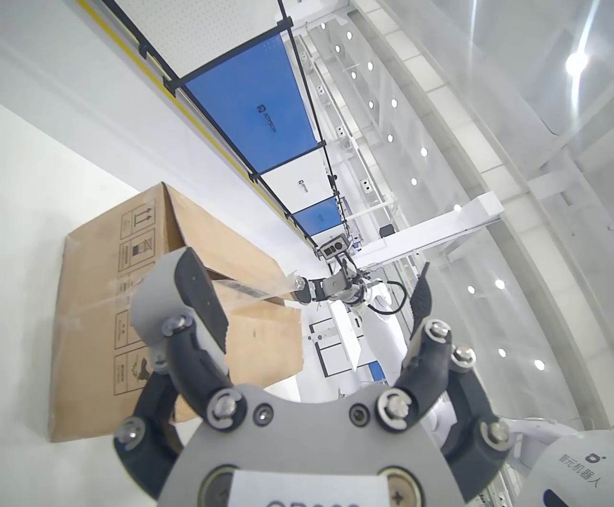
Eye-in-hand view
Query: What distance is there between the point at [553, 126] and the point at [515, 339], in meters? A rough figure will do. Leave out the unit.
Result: 4.0
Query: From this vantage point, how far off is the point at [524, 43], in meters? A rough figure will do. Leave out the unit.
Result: 2.9
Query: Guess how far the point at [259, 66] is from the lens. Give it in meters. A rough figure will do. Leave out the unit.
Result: 1.9
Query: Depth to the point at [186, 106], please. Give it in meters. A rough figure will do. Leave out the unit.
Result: 2.0
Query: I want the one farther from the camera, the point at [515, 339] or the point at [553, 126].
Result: point at [515, 339]
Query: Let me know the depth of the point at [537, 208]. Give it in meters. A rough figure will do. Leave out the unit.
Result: 3.9
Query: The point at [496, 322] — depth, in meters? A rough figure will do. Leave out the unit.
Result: 5.0
